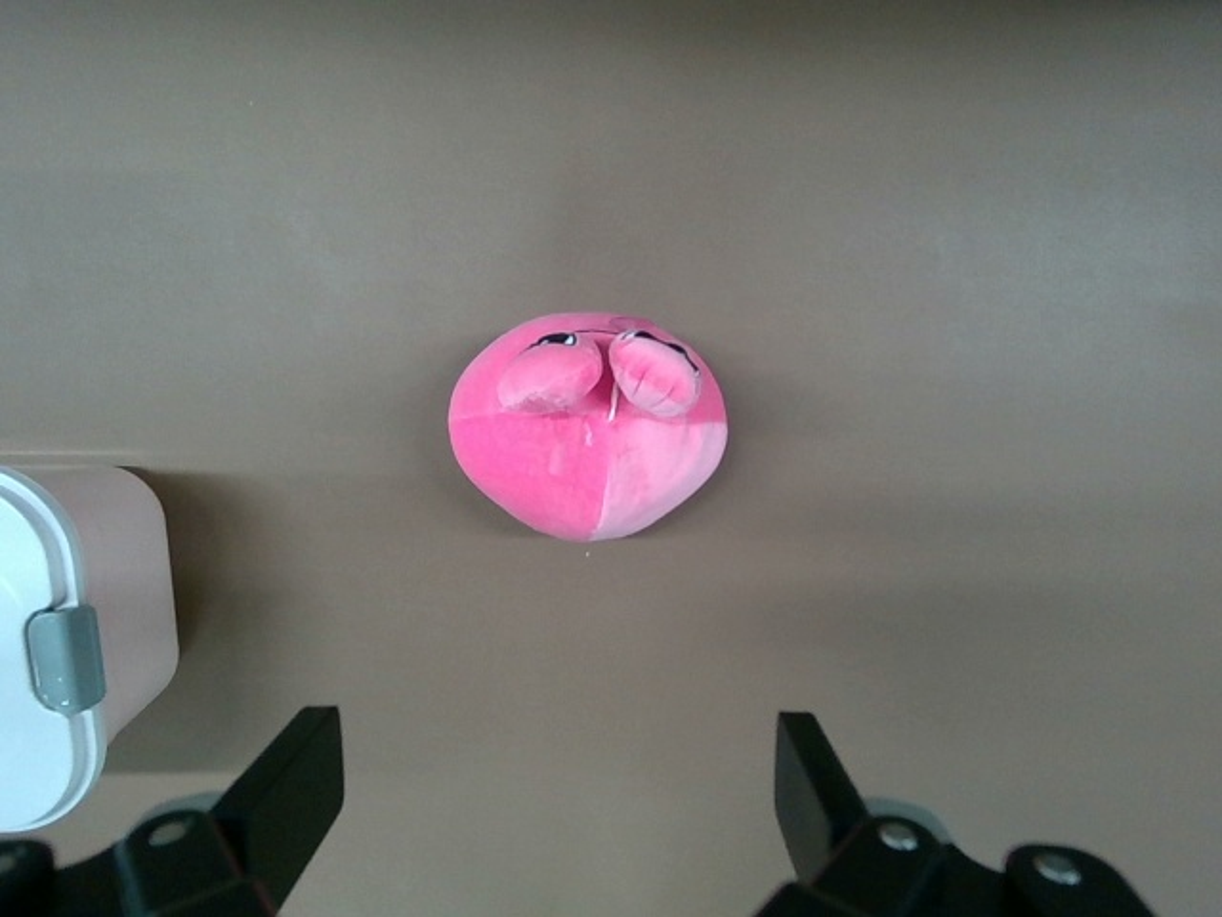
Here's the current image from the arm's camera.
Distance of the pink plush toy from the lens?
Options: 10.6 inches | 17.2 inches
17.2 inches
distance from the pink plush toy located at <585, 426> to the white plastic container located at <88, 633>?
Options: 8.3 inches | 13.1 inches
13.1 inches
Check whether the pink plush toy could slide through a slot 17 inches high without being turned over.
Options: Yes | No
Yes
